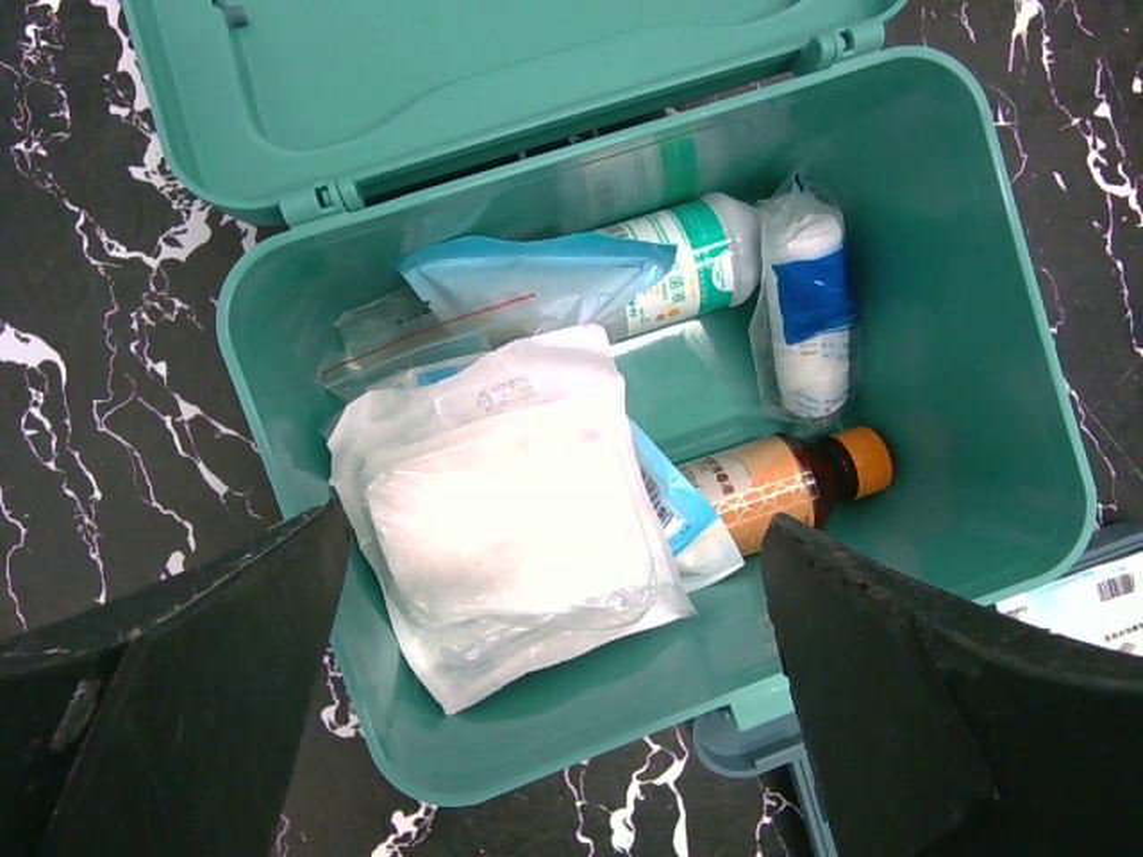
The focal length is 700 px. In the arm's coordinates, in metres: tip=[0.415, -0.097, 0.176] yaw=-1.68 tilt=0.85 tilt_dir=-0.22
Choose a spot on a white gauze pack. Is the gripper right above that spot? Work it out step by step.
White gauze pack: pixel (509, 518)
Where the gripper would land: (527, 490)
Error right in the picture ≈ -0.005 m
Error up in the picture ≈ -0.009 m
Picture right, in the arm's axes = (cos(yaw), sin(yaw)) = (cos(-1.68), sin(-1.68)) = (-0.109, -0.994)
Picture up, in the arm's axes = (-sin(yaw), cos(yaw)) = (0.994, -0.109)
Move = error right × picture right + error up × picture up = -0.005 × (-0.109, -0.994) + (-0.009) × (0.994, -0.109) = (-0.008, 0.006) m
Goal = tip + move = (0.415, -0.097) + (-0.008, 0.006) = (0.407, -0.091) m
Length of the move = √((-0.008)² + 0.006²) = 0.010 m
Lined up (within 0.02 m)? 0.010 < 0.02, so yes
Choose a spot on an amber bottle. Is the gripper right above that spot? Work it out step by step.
Amber bottle: pixel (786, 486)
Where the gripper would land: (527, 490)
Error right in the picture ≈ 0.105 m
Error up in the picture ≈ -0.005 m
Picture right, in the arm's axes = (cos(yaw), sin(yaw)) = (cos(-1.68), sin(-1.68)) = (-0.109, -0.994)
Picture up, in the arm's axes = (-sin(yaw), cos(yaw)) = (0.994, -0.109)
Move = error right × picture right + error up × picture up = 0.105 × (-0.109, -0.994) + (-0.005) × (0.994, -0.109) = (-0.016, -0.104) m
Goal = tip + move = (0.415, -0.097) + (-0.016, -0.104) = (0.399, -0.201) m
Length of the move = √((-0.016)² + (-0.104)²) = 0.105 m
Lined up (within 0.02 m)? 0.105 ≥ 0.02, so no
